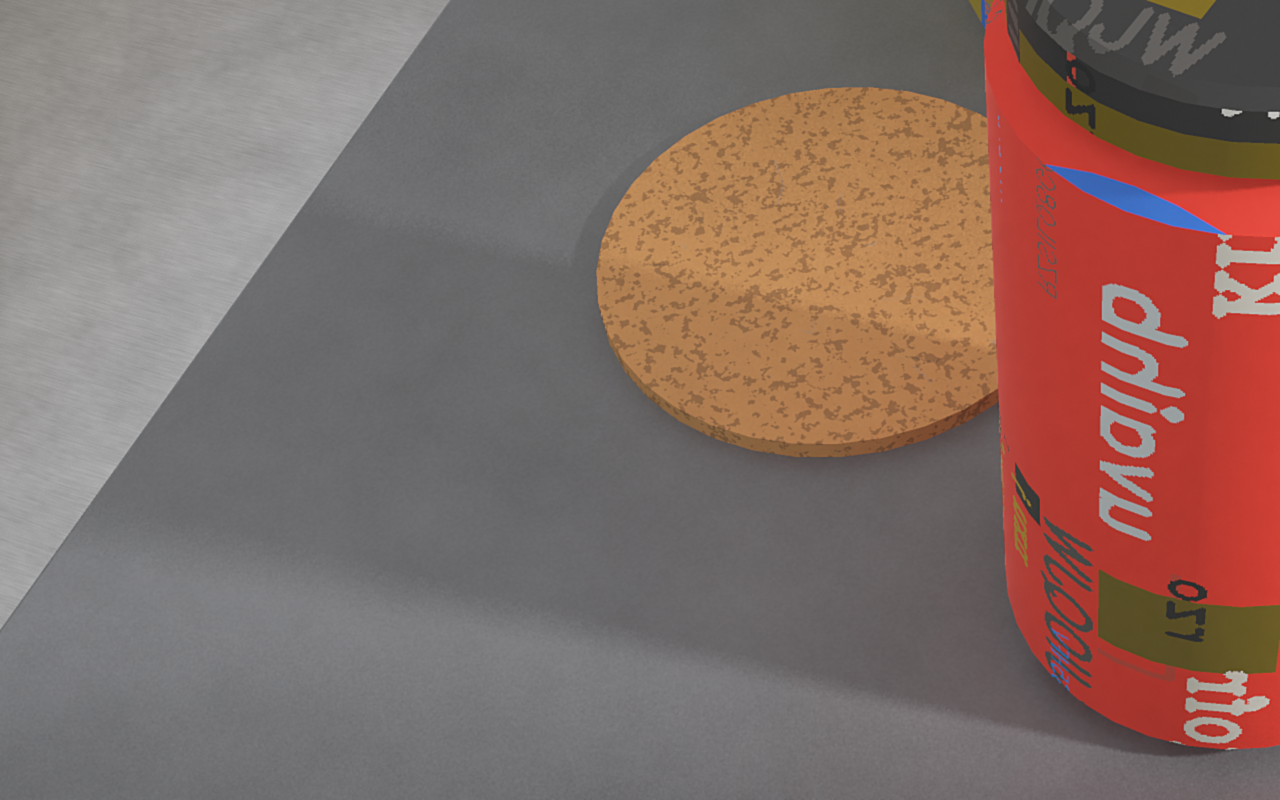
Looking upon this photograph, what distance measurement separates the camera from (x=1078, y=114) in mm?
284

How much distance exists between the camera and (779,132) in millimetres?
475

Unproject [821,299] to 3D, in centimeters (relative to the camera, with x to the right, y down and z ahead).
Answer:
(3.5, -1.9, 44.5)

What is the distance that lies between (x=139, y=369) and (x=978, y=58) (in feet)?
3.31

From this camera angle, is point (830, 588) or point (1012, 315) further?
point (830, 588)

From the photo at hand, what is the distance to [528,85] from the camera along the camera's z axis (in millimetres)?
501

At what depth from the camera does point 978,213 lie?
1.488ft

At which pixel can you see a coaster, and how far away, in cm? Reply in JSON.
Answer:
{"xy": [811, 274], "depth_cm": 45.0}

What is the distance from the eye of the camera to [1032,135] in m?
0.29

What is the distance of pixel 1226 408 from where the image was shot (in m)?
0.30

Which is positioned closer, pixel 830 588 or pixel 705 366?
pixel 830 588

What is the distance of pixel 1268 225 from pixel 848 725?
0.462 feet

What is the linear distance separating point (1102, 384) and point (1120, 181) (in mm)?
38

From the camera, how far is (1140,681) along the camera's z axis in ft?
1.19

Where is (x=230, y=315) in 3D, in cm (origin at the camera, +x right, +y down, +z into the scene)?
(-8.3, -1.7, 47.1)

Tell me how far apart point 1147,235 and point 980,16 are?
0.21m

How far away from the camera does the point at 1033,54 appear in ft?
0.94

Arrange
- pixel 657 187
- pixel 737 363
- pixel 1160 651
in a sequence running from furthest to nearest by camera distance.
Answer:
pixel 657 187 > pixel 737 363 > pixel 1160 651
